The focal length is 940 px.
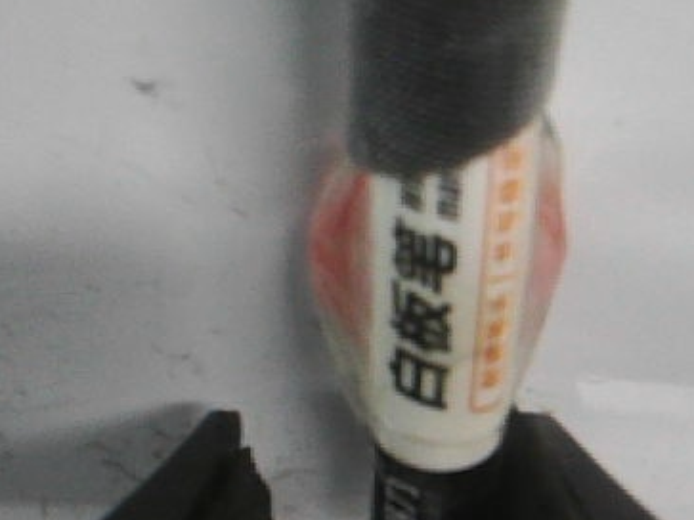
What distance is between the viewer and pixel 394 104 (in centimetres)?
8.2

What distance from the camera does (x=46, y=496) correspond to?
0.468 feet

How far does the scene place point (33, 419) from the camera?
5.30 inches

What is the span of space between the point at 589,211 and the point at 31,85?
6.7 cm

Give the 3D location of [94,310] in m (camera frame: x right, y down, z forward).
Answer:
(-0.033, 0.007, 0.124)

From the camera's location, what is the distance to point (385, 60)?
0.264 feet

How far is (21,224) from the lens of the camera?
0.385ft

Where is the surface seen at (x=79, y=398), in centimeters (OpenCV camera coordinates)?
(-3.7, 1.9, 13.2)

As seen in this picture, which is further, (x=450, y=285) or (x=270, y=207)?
(x=270, y=207)

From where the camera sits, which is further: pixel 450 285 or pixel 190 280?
pixel 190 280

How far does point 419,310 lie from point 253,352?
42mm

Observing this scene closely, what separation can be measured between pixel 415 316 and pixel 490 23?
0.096 ft

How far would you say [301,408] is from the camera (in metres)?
0.13

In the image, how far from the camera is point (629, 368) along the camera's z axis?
127 mm

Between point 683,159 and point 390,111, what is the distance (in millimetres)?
46

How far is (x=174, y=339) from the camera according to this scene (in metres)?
0.13

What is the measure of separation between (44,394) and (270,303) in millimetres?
36

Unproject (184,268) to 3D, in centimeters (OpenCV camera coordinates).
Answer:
(-2.1, 0.1, 12.0)

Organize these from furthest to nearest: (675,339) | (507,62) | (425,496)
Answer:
(675,339) > (425,496) > (507,62)

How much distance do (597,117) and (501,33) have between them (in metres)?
0.03

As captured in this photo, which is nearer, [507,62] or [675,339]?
[507,62]

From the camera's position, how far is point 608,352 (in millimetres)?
126

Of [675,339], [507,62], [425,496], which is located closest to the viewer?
[507,62]
